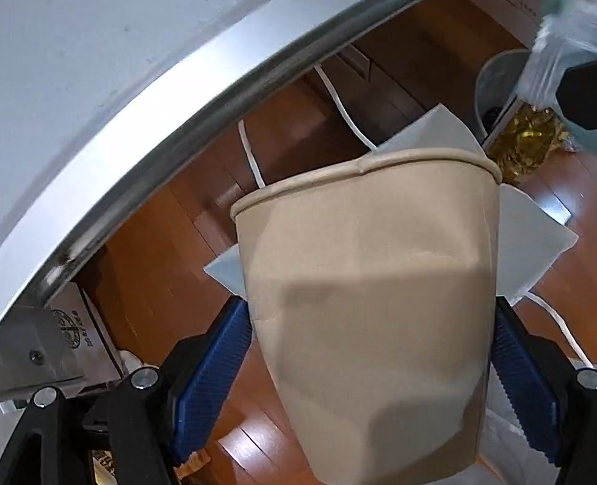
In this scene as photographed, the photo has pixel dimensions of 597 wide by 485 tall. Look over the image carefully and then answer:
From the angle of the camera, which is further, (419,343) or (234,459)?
(234,459)

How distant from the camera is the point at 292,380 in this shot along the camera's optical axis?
107 mm

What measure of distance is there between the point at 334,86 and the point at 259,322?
2.476 feet

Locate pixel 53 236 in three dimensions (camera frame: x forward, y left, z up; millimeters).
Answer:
(80, 62, 0)

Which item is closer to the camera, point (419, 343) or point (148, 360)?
point (419, 343)

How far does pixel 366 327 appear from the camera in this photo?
3.72 inches

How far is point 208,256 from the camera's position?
829 mm

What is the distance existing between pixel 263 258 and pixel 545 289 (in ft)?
2.742

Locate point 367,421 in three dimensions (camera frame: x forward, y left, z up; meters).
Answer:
(0.094, -0.017, -0.049)

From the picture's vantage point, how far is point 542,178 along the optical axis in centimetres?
75.5

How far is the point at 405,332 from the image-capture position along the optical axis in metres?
0.091

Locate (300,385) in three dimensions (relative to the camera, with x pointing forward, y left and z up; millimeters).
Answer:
(105, 1, -42)

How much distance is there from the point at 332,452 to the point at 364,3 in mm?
126

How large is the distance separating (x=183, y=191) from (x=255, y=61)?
2.727 ft

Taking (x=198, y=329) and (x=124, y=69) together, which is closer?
(x=124, y=69)

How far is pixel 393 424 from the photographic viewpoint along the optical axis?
3.59 inches

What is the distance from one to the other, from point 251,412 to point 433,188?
803 millimetres

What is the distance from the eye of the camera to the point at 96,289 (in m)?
0.852

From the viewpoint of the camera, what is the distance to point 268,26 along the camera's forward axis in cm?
8.2

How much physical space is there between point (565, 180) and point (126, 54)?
0.963m

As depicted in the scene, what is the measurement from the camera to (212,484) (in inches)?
29.71
